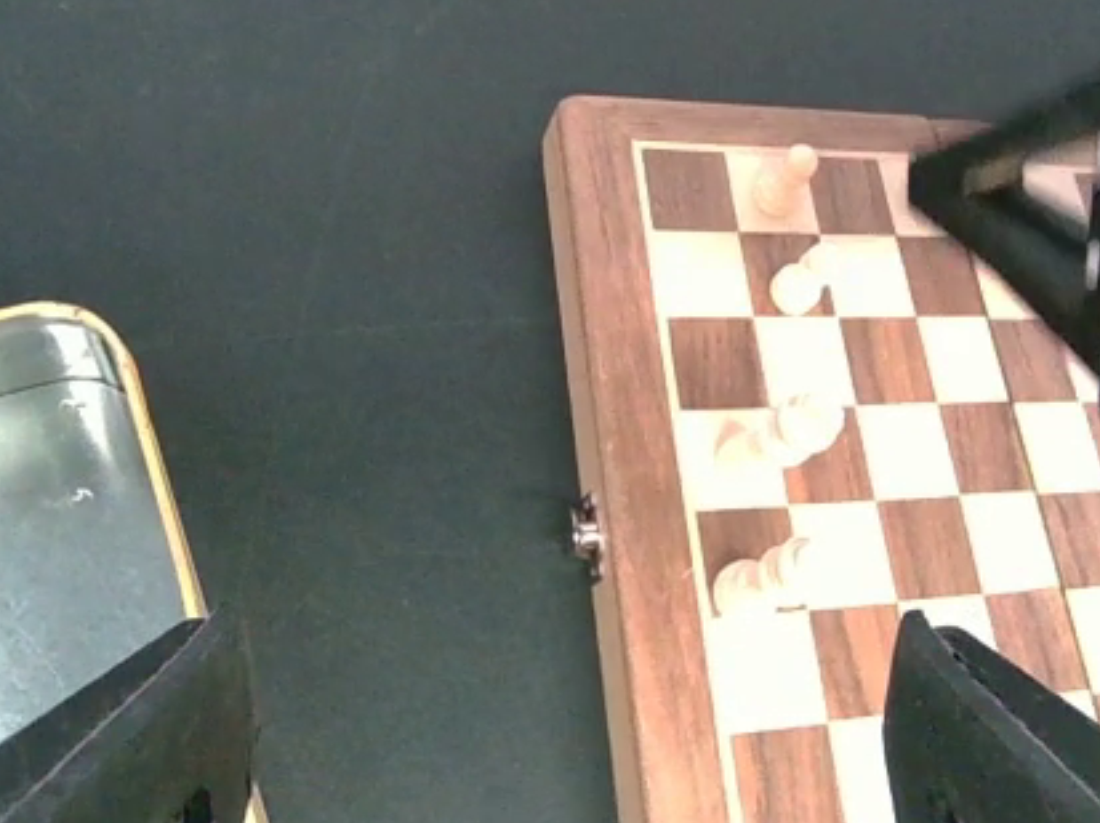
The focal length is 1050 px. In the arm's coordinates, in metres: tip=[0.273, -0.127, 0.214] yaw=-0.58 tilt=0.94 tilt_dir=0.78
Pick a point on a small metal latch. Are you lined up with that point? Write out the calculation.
Small metal latch: pixel (584, 512)
Spot straight below the gripper: (365, 778)
Gap right in the picture ≈ 0.055 m
Gap up in the picture ≈ 0.072 m
Picture right, in the arm's axes = (cos(yaw), sin(yaw)) = (cos(-0.58), sin(-0.58)) = (0.836, -0.548)
Picture up, in the arm's axes = (-sin(yaw), cos(yaw)) = (0.548, 0.836)
Move = gap right · picture right + gap up · picture up = 0.055 · (0.836, -0.548) + 0.072 · (0.548, 0.836) = (0.085, 0.030) m
New position = tip + move = (0.273, -0.127) + (0.085, 0.030) = (0.358, -0.097) m
Length of the move = √(0.085² + 0.030²) = 0.090 m
Lined up (within 0.02 m)? 0.090 ≥ 0.02, so no
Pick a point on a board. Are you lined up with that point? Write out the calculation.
Board: pixel (981, 499)
Spot straight below the gripper: (365, 778)
Gap right in the picture ≈ 0.182 m
Gap up in the picture ≈ 0.084 m
Picture right, in the arm's axes = (cos(yaw), sin(yaw)) = (cos(-0.58), sin(-0.58)) = (0.836, -0.548)
Picture up, in the arm's axes = (-sin(yaw), cos(yaw)) = (0.548, 0.836)
Move = gap right · picture right + gap up · picture up = 0.182 · (0.836, -0.548) + 0.084 · (0.548, 0.836) = (0.198, -0.030) m
New position = tip + move = (0.273, -0.127) + (0.198, -0.030) = (0.471, -0.157) m
Length of the move = √(0.198² + (-0.030)²) = 0.200 m
Lined up (within 0.02 m)? 0.200 ≥ 0.02, so no
